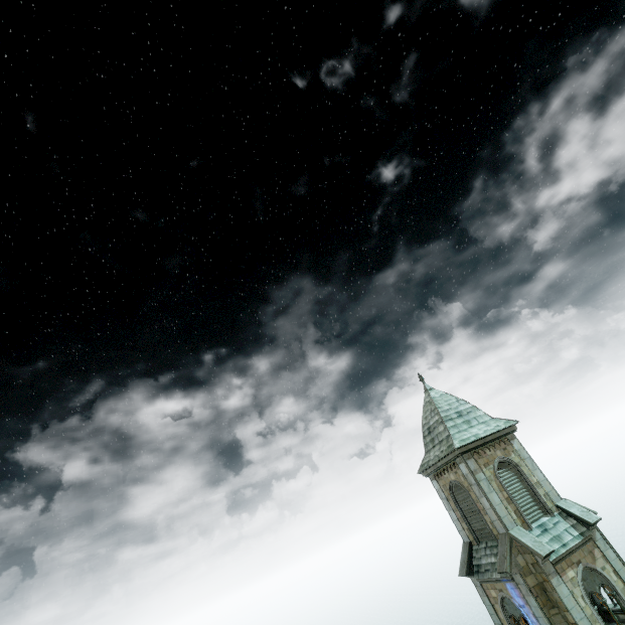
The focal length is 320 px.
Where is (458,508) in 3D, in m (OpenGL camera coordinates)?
(10.05, -13.74, -21.46)

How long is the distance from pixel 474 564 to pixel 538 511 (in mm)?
5368

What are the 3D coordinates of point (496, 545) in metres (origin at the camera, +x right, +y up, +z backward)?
(11.09, -14.27, -18.71)

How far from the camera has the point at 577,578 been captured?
53.3 ft

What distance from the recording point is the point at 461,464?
67.5 feet

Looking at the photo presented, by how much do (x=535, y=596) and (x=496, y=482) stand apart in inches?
211

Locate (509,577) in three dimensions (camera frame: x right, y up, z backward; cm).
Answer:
(1092, -1484, -1717)

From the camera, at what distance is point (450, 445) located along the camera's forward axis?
21.1 meters

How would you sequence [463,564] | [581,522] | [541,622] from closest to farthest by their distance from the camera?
1. [541,622]
2. [581,522]
3. [463,564]

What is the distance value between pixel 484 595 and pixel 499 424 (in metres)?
10.3

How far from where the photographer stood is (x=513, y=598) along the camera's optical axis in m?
17.4

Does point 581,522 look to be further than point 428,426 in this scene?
No

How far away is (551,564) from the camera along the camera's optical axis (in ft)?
54.0

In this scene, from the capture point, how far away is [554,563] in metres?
16.4

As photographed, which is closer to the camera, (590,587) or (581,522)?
(590,587)

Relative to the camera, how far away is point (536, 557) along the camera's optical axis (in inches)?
649

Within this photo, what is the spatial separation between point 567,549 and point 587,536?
1.83m

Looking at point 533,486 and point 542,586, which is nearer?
point 542,586

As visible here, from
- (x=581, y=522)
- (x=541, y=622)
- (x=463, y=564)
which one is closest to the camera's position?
(x=541, y=622)

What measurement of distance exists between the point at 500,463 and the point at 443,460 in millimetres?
3528

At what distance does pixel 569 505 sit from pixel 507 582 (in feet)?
19.5

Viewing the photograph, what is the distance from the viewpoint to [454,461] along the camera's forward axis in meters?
21.1

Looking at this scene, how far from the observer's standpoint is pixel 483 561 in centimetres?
1936
